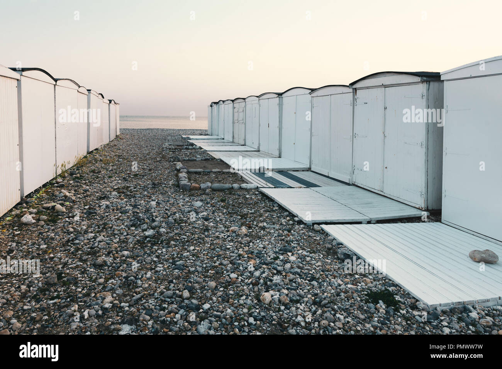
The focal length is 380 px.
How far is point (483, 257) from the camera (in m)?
4.348
